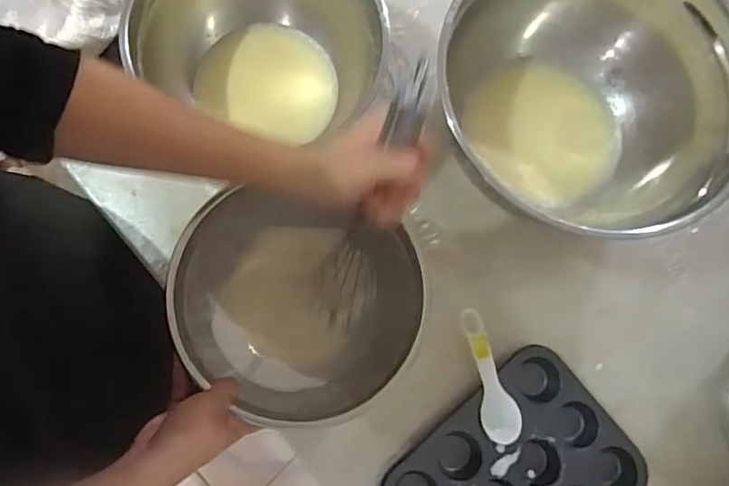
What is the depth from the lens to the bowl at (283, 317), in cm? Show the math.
Opposite edges: (166, 307), (426, 307)
Physical size across the view: about 26.1 cm
Size in the image = 426 - 166 = 260 px
Focal length: about 530 px
Distance from the camera = focal length * physical size / size in the image = 530 * 26.1 / 260 = 53.2 cm
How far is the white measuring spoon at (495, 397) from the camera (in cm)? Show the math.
Opposite edges: (472, 308), (506, 446)
Physical size across the view: about 15.5 cm
Size in the image = sqrt((506 - 472)^2 + (446 - 308)^2) = 142 px
Distance from the camera = focal length * physical size / size in the image = 530 * 15.5 / 142 = 57.9 cm
